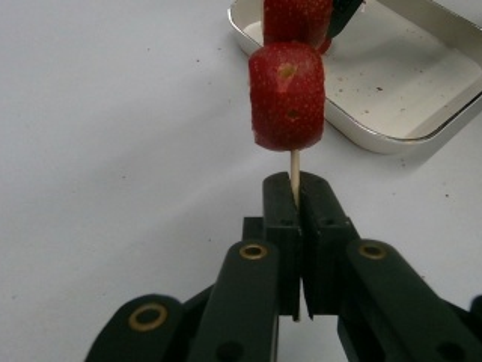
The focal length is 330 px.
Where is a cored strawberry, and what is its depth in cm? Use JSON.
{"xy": [285, 64], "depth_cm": 7.6}
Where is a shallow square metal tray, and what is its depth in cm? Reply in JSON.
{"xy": [416, 62], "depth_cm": 22.4}
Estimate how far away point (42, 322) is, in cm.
11.5
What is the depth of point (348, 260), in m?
0.067
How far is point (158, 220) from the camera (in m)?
0.141
